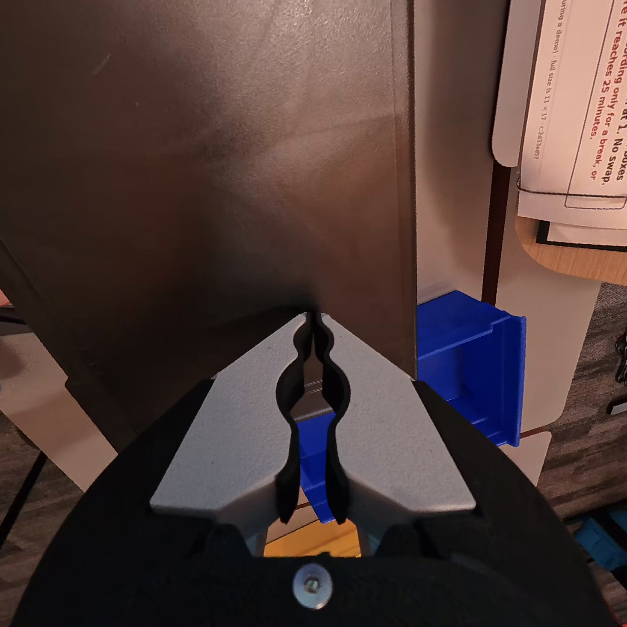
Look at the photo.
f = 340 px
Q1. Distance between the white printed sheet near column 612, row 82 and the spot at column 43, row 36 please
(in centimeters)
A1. ~28.5 centimeters

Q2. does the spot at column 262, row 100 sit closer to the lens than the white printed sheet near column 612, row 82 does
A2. Yes

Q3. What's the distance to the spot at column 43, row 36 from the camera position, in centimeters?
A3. ~9.9 centimeters

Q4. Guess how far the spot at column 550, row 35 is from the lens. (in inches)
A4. ~8.9 inches

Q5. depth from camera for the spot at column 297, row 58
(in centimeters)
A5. ~11.4 centimeters

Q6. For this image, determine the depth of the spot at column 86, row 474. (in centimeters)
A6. ~43.5 centimeters

